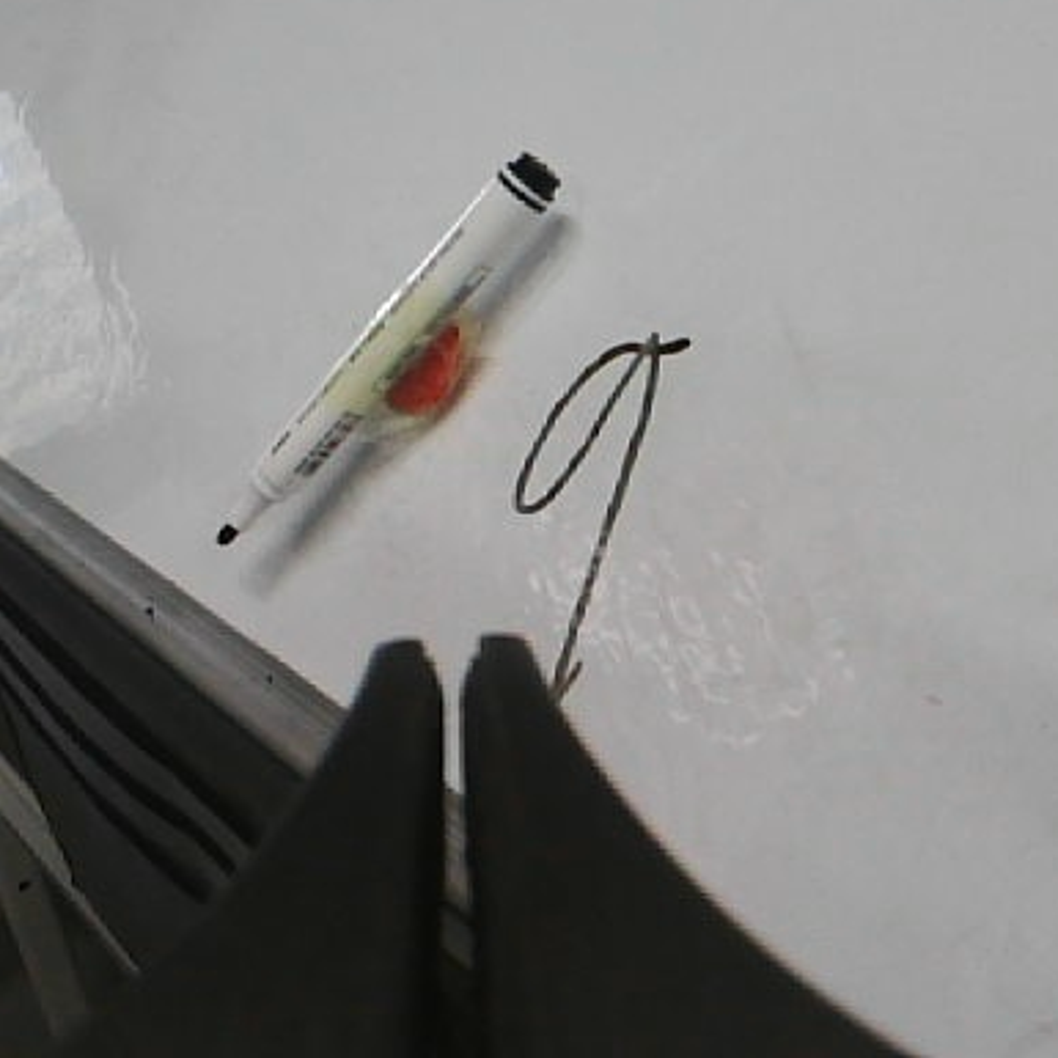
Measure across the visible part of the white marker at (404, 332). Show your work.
Actual size ≈ 13.6 cm
Edges: (223, 543), (546, 168)
Size in pixels = sqrt((546 - 223)^2 + (543 - 168)^2) = 495 px
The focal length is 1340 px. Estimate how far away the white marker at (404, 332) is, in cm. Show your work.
Depth = focal length * actual size / size in pixels = 1340 * 13.6 / 495 = 36.8 cm
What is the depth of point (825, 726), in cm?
26.5
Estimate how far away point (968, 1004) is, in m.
0.23
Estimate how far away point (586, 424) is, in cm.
32.6
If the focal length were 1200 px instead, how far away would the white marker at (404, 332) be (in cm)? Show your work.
Depth = focal length * actual size / size in pixels = 1200 * 13.6 / 495 = 33.0 cm
